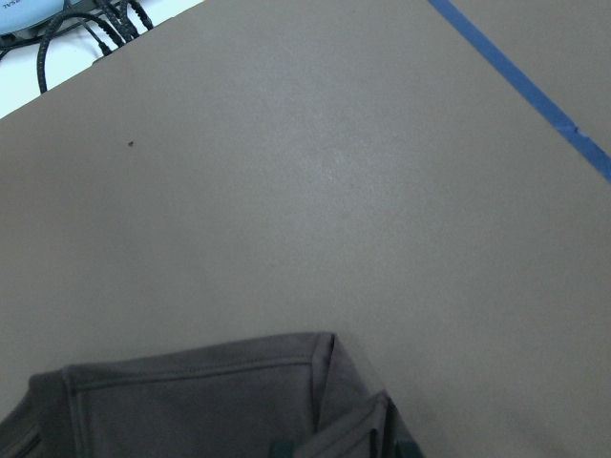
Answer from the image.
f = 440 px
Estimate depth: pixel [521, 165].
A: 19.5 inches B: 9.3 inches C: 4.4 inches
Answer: B
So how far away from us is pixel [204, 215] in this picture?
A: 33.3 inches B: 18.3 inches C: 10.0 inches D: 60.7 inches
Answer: C
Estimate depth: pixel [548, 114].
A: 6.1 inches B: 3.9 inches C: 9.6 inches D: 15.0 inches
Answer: C
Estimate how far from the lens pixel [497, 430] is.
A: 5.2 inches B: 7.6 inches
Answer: B
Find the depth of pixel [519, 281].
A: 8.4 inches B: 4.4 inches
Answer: A
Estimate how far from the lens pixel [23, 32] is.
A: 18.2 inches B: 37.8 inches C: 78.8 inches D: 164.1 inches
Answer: A
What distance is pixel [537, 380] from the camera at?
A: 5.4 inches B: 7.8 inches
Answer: B
